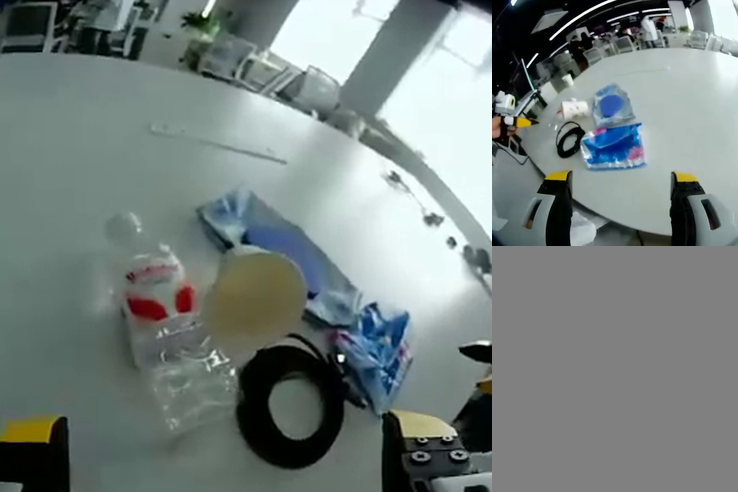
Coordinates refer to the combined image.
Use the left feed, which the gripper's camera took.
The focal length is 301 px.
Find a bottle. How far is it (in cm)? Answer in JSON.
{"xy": [166, 327], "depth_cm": 18.3}
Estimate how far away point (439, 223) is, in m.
1.021
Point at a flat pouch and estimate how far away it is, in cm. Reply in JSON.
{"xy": [266, 238], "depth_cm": 35.0}
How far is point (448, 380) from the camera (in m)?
0.374
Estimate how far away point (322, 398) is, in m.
0.257
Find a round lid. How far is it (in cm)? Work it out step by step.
Location: (255, 299)
Edge pixels: (213, 285), (296, 322)
Size in the image = √((296 − 213)² + (322 − 285)²) = 91 px
Actual size ≈ 6.7 cm
Distance = focal length × actual size ÷ size in the image = 301 × 6.7 ÷ 91 = 22.2 cm
